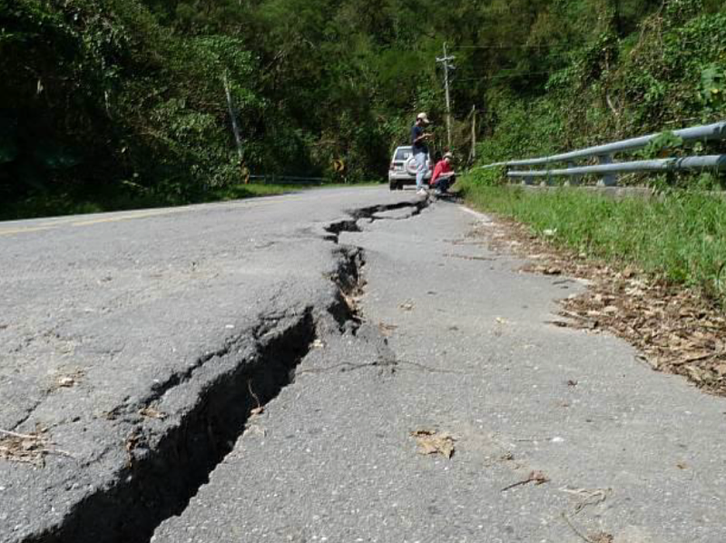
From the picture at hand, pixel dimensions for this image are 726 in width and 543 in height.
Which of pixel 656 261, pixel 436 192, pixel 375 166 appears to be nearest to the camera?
pixel 656 261

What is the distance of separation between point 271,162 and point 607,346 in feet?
109

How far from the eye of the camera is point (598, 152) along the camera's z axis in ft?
23.1

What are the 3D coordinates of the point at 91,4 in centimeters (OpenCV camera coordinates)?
(-629, -616, 1570)

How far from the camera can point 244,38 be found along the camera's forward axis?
35438 millimetres

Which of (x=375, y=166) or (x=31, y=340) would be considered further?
(x=375, y=166)

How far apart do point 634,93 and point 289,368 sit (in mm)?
9188

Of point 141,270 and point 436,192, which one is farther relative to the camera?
point 436,192

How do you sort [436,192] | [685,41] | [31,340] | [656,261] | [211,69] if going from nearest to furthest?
[31,340] → [656,261] → [685,41] → [436,192] → [211,69]

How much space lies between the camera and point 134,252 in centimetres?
482

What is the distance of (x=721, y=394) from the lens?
96.3 inches

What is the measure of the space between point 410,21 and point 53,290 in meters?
47.4

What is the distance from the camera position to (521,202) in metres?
8.92

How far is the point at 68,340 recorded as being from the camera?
257 cm

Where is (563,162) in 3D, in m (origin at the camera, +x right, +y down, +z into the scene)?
(2.89, -1.57, 9.80)

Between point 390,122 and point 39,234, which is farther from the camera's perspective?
point 390,122

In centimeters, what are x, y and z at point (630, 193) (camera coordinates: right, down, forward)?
(233, -68, 591)

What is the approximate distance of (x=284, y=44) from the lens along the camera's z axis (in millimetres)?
38625

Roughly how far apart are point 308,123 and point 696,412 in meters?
40.3

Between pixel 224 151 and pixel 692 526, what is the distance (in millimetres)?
18920

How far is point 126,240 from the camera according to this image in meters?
5.64

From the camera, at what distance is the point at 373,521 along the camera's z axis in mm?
1636

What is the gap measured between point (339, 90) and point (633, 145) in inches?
1474
